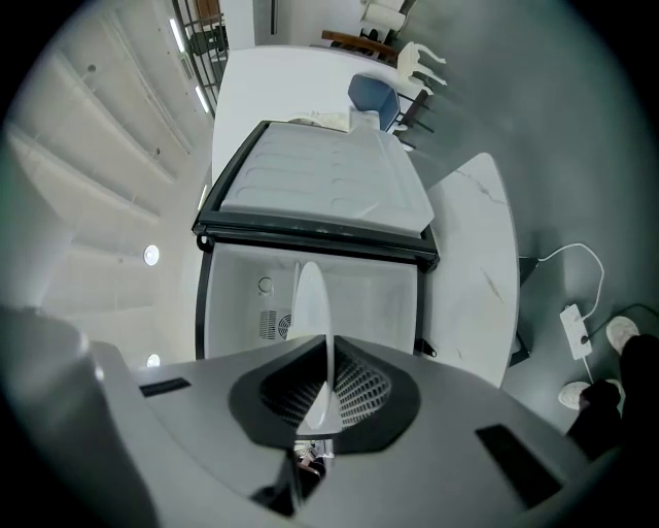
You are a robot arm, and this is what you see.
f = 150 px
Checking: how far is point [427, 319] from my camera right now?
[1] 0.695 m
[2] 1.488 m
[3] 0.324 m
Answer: [3] 0.324 m
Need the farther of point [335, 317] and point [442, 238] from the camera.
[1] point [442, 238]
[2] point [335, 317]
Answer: [2] point [335, 317]
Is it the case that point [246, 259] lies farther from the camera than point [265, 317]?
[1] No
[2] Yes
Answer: [1] No
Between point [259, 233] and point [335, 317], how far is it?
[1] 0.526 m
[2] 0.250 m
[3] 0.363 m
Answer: [3] 0.363 m
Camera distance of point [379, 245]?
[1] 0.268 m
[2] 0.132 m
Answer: [1] 0.268 m
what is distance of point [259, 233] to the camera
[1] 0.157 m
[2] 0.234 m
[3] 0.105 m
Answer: [2] 0.234 m
